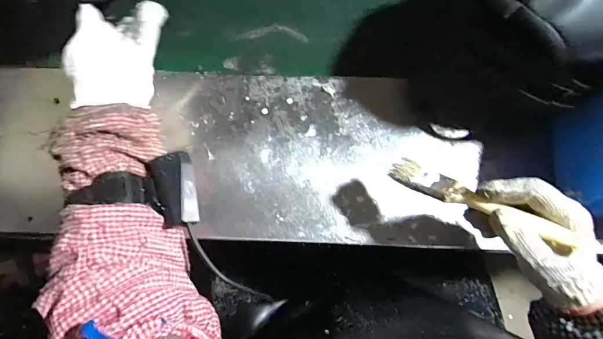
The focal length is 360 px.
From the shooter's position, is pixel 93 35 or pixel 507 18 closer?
pixel 507 18

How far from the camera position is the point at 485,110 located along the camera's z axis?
1.418 feet

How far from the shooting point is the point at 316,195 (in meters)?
0.452

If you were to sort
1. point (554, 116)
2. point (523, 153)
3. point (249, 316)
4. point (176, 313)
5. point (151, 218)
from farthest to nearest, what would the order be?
point (249, 316), point (523, 153), point (554, 116), point (151, 218), point (176, 313)

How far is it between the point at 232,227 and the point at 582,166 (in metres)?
0.392

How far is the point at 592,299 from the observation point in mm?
318

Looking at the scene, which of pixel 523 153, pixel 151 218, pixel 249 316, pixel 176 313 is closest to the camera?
pixel 176 313

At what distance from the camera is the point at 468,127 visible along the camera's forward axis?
46.6 centimetres

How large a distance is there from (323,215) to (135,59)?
28.4cm

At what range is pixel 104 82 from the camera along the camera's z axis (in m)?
0.382

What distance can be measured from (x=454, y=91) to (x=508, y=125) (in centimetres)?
7.5

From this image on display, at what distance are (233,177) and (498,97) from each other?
0.323m

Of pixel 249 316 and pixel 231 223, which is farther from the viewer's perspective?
pixel 249 316

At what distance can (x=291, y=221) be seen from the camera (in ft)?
1.458

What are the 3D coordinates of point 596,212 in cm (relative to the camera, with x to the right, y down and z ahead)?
(34.9, 5.1, 43.0)

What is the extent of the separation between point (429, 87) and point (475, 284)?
0.352 meters

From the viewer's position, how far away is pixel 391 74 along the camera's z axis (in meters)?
0.528

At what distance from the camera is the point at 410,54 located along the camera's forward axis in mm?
488

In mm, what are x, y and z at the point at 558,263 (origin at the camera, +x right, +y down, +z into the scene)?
(217, 80, 307)

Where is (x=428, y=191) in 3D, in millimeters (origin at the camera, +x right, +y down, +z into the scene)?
(125, 21, 359)

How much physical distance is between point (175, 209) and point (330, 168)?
0.651 feet

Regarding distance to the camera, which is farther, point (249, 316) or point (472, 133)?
point (249, 316)

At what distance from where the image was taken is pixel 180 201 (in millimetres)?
342
